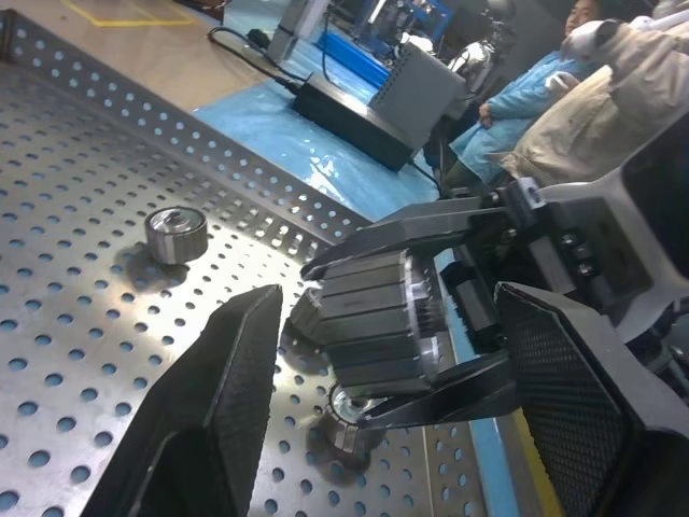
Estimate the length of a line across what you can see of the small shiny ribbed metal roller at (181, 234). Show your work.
Physical size ≈ 3.4 cm
Edges: (148, 239), (207, 231)
Size in pixels = √((207 − 148)² + (239 − 231)²) = 60 px
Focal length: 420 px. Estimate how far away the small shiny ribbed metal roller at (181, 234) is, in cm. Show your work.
Distance from the camera = focal length × physical size ÷ size in pixels = 420 × 3.4 ÷ 60 = 23.8 cm
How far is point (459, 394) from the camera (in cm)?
12.1
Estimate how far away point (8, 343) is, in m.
0.171
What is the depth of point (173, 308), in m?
0.233
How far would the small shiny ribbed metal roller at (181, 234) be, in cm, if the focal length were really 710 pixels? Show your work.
Distance from the camera = focal length × physical size ÷ size in pixels = 710 × 3.4 ÷ 60 = 40.2 cm
